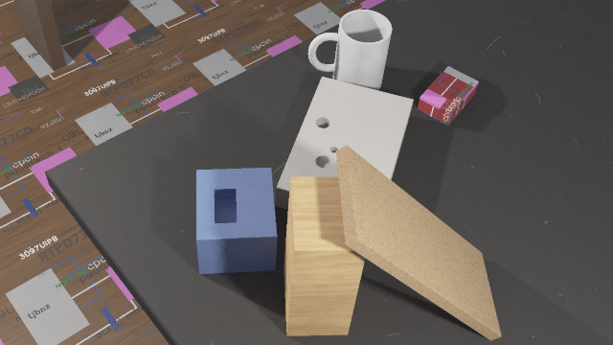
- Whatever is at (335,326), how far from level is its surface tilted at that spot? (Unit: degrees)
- Approx. 90°.
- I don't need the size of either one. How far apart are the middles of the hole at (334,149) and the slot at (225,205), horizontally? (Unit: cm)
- Approx. 16.3 centimetres.
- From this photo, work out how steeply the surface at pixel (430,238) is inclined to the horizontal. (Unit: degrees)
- Approx. 47°.
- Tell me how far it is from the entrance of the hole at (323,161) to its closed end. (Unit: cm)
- Approx. 0.7 centimetres.
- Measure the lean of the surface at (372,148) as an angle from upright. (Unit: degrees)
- Approx. 90°.
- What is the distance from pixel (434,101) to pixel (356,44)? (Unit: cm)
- Approx. 12.7 centimetres.
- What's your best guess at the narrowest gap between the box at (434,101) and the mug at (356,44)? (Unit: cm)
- Approx. 5.9 centimetres.
